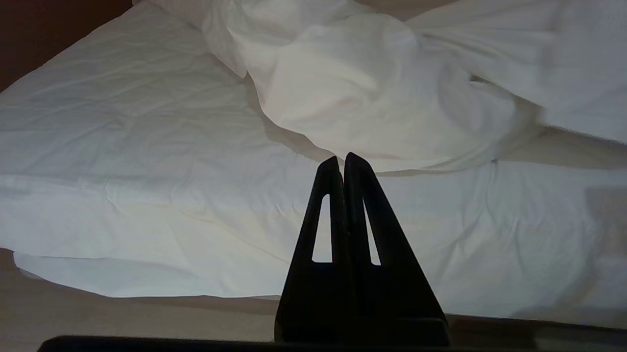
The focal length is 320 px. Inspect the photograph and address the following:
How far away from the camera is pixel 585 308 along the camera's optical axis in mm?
482

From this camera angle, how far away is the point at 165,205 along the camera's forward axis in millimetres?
467

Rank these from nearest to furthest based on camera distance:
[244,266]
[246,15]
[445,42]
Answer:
[246,15] < [445,42] < [244,266]

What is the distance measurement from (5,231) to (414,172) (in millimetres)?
730

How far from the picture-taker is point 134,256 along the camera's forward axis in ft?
1.88

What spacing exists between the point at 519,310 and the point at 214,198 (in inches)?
19.91

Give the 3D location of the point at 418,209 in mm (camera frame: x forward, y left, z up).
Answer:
(433, -139, -39)

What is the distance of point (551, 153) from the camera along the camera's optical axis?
0.45 m

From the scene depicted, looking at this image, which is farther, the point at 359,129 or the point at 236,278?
the point at 236,278

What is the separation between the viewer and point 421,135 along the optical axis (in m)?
0.39

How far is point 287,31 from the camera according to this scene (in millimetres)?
321

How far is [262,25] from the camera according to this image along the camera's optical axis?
0.34 metres

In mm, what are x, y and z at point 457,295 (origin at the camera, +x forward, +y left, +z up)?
(508, -225, -183)

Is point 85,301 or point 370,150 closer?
point 370,150

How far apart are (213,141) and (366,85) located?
26.2cm

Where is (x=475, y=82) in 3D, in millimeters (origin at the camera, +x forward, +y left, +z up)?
(402, -201, 124)

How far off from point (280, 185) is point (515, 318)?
17.46 inches

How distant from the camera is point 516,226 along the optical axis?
0.42 m

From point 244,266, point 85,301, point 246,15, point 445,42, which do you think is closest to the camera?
point 246,15

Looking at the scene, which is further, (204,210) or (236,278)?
(236,278)

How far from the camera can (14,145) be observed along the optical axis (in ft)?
1.71

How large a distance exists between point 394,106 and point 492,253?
0.847ft

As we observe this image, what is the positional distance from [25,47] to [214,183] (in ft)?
5.19
